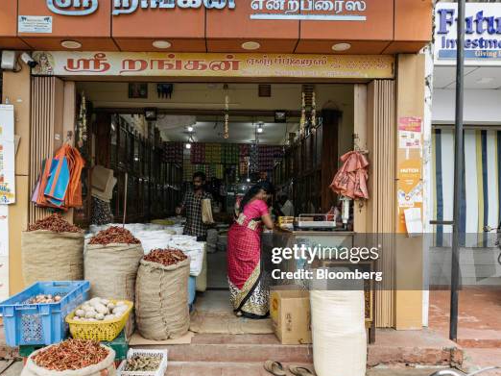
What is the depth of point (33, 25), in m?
4.312
